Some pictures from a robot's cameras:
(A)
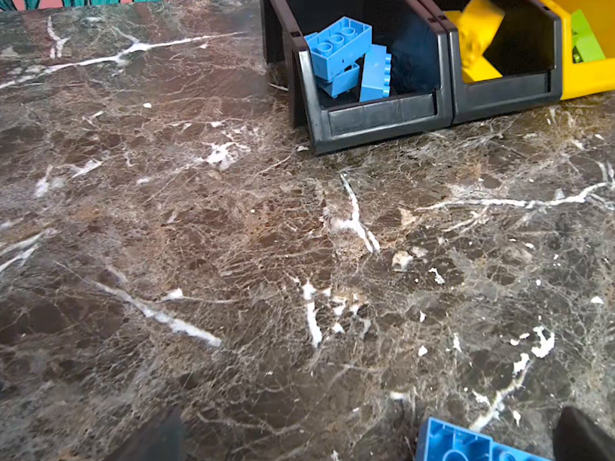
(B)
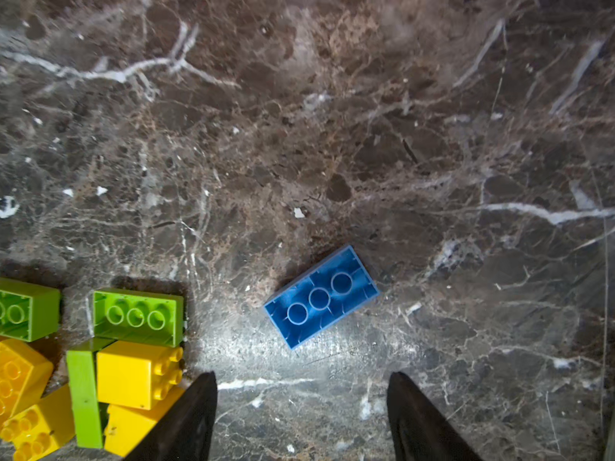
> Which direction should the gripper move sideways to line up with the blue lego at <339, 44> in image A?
left
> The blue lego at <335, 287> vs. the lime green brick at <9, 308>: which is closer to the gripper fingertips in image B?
the blue lego
